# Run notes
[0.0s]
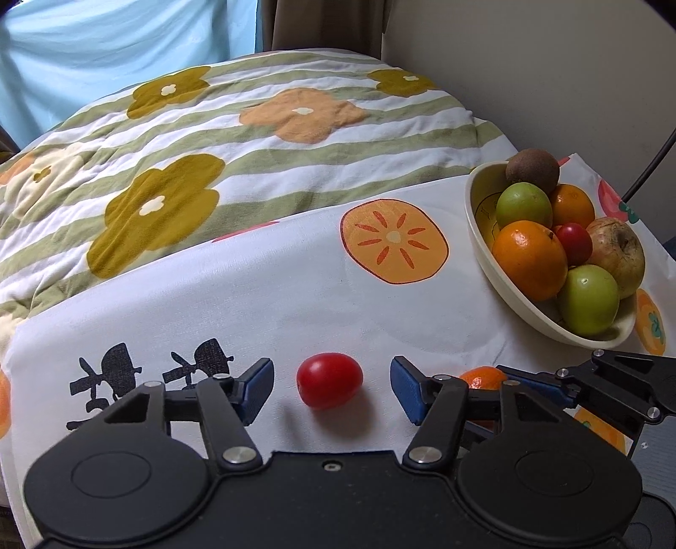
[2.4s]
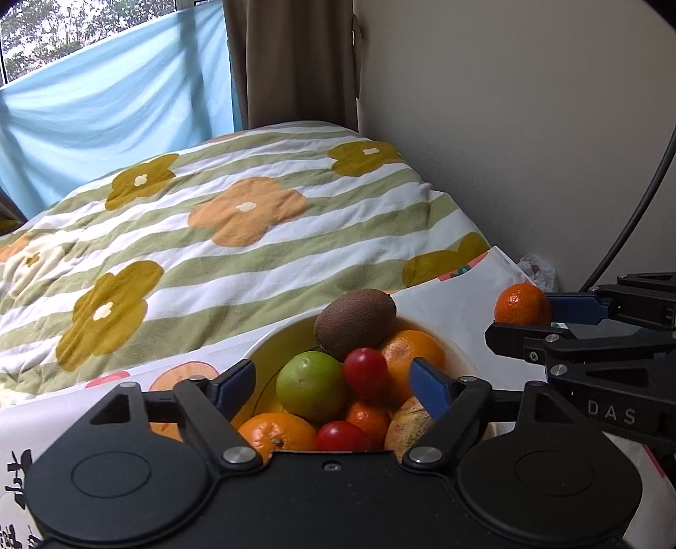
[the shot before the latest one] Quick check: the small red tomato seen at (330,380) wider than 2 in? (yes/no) no
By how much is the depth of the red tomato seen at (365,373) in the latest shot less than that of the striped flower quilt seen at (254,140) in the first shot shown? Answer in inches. 15.0 in
